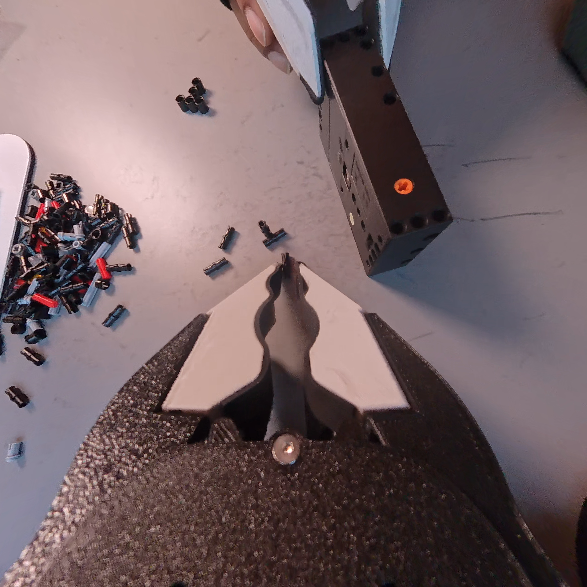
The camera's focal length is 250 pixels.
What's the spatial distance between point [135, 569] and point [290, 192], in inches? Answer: They're about 6.7 inches apart.
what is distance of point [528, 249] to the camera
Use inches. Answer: Maybe 5.5 inches.
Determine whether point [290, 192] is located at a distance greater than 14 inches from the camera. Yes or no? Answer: no
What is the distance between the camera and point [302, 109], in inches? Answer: Point [302, 109] sits about 7.0 inches away.
